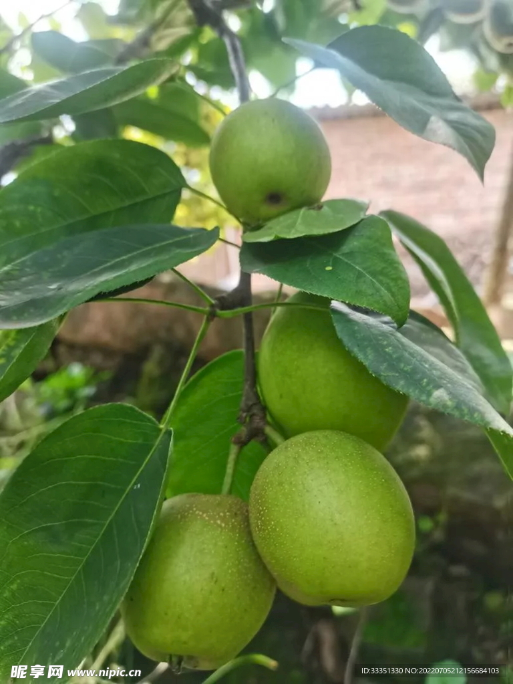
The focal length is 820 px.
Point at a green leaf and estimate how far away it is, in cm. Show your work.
Pixel: (407, 87)
Opposite edges: (288, 40), (491, 149)
Size in the image = √((491 − 288)² + (149 − 40)²) = 230 px
True size ≈ 8.7 cm
Depth = focal length × true size / size in the image = 820 × 8.7 / 230 = 31.0 cm
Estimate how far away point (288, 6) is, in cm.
50.6
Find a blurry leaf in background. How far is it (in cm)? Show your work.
Pixel: (68, 53)
Opposite edges: (32, 41), (108, 63)
Size in the image = √((108 − 32)² + (63 − 41)²) = 79 px
True size ≈ 4.5 cm
Depth = focal length × true size / size in the image = 820 × 4.5 / 79 = 46.7 cm
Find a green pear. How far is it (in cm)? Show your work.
Pixel: (332, 520)
Opposite edges: (288, 439), (375, 602)
Size in the image = √((375 − 288)² + (602 − 439)²) = 185 px
True size ≈ 6.0 cm
Depth = focal length × true size / size in the image = 820 × 6.0 / 185 = 26.6 cm
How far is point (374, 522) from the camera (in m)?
0.263
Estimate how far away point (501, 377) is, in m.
0.353
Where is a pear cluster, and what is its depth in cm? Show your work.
Pixel: (306, 477)
Opposite edges: (236, 654), (310, 120)
Size in the image = √((310 − 236)² + (654 − 120)²) = 539 px
True size ≈ 18.2 cm
Depth = focal length × true size / size in the image = 820 × 18.2 / 539 = 27.7 cm
